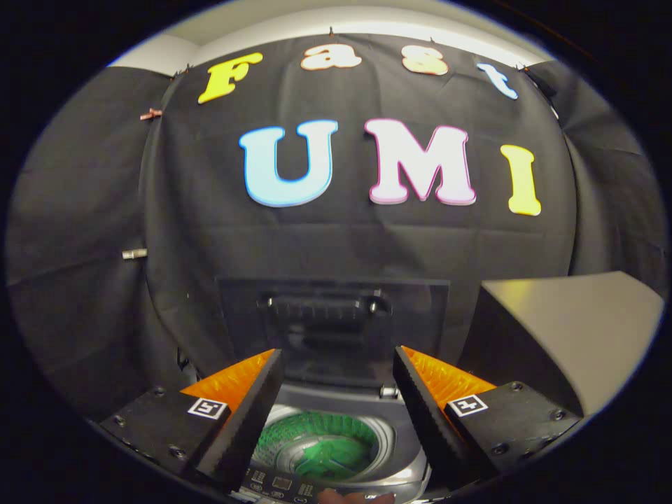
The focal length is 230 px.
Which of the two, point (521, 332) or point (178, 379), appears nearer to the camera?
point (521, 332)

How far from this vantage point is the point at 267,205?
685 mm

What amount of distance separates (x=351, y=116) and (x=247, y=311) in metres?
0.709

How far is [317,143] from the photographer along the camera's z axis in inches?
25.50

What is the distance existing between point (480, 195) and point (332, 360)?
70.1 cm

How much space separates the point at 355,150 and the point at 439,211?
0.338 metres

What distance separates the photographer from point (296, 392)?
1.040 ft

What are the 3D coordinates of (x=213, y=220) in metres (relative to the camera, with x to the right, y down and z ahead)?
(-0.418, -0.126, 0.703)

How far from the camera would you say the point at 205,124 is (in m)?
0.654

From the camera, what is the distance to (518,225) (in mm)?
618

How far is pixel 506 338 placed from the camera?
0.547ft

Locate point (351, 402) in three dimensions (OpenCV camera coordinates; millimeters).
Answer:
(22, 274, 289)

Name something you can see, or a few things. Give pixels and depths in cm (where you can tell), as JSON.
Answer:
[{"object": "grey box", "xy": [573, 329]}, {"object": "black cloth wall", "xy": [201, 239], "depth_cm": 71.5}, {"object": "washing machine", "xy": [334, 449]}, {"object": "button panel", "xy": [282, 485]}, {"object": "handle bar", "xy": [325, 304], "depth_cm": 31.4}]

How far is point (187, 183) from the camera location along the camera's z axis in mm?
690

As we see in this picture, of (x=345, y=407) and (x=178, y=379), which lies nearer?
(x=345, y=407)

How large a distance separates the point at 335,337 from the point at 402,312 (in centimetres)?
10.8

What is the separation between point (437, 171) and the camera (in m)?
0.633

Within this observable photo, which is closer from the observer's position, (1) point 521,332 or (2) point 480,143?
(1) point 521,332
